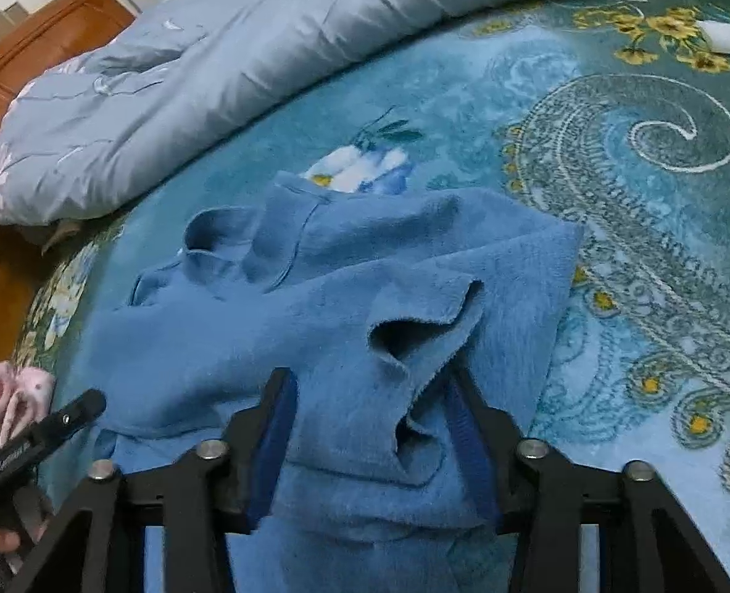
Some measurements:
Which of these two is further from the camera: the spot at (x=401, y=559), the spot at (x=161, y=390)?
the spot at (x=161, y=390)
Of the spot at (x=588, y=482) and the spot at (x=664, y=310), which sits deeper in the scene?
the spot at (x=664, y=310)
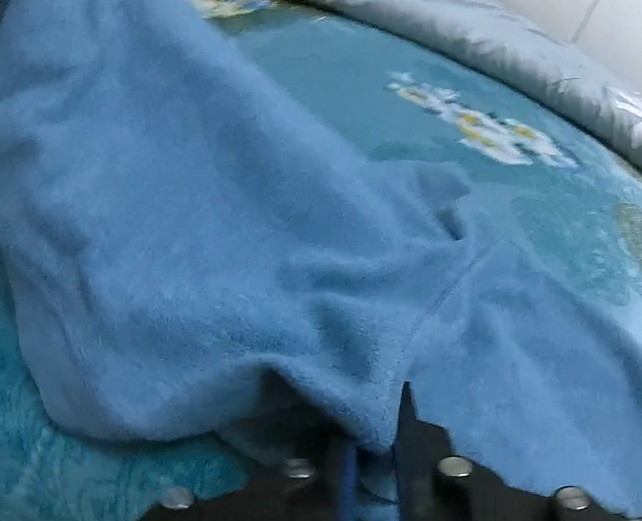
Which of these two is further from the camera: the spot at (x=234, y=213), the spot at (x=152, y=442)?
the spot at (x=234, y=213)
Of the spot at (x=509, y=501) and the spot at (x=126, y=486), which sits deeper in the scene?
the spot at (x=126, y=486)
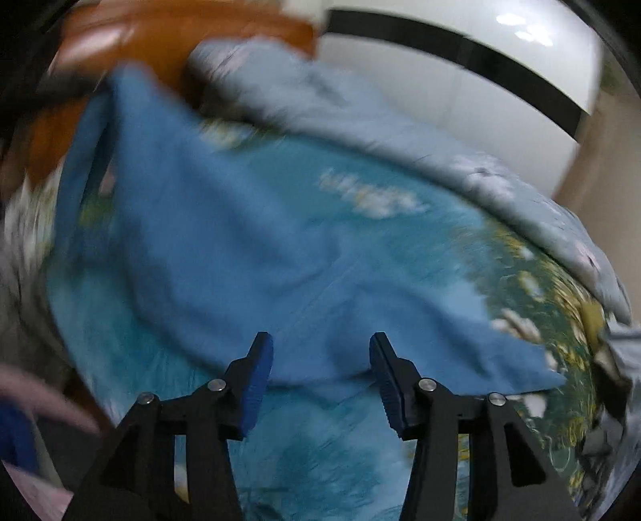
Which of these two is further from the camera: the spot at (x=482, y=136), the spot at (x=285, y=410)?
the spot at (x=482, y=136)
Of the spot at (x=529, y=240) and the spot at (x=337, y=271), which sits deeper in the scene?
the spot at (x=529, y=240)
